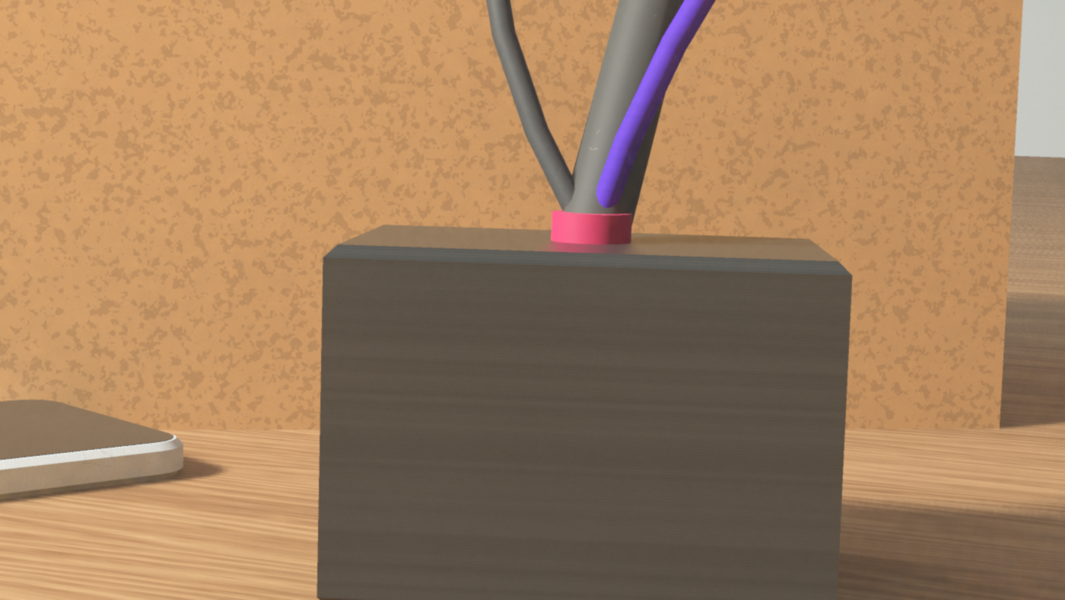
Comparing the spot at [820, 369] with the spot at [842, 548], the object at greater depth is the spot at [842, 548].
Comparing the spot at [733, 96] with the spot at [646, 30], the object at greater depth is the spot at [733, 96].
Comparing the spot at [45, 265] with the spot at [434, 228], the object at greater depth is the spot at [45, 265].
